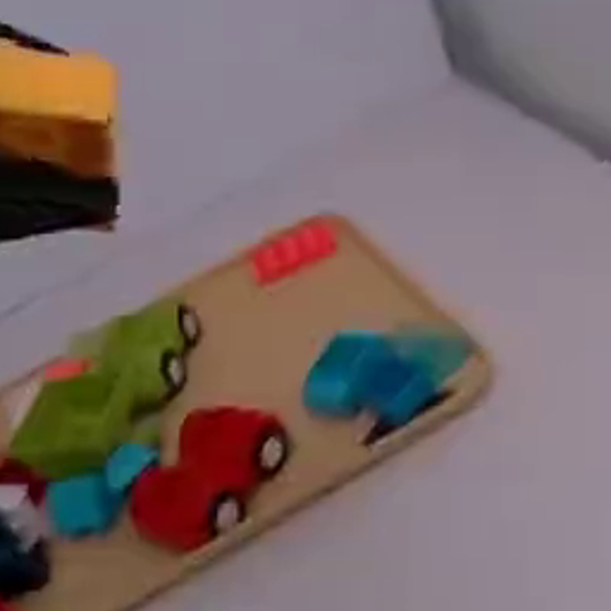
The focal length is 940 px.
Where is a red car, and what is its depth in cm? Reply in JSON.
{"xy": [187, 502], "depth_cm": 50.4}
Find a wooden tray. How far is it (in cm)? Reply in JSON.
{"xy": [266, 332], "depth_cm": 64.4}
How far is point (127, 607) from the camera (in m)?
0.495
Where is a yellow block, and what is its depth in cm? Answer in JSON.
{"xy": [1, 96], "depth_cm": 17.5}
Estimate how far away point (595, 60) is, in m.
0.656
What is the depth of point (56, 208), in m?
0.202
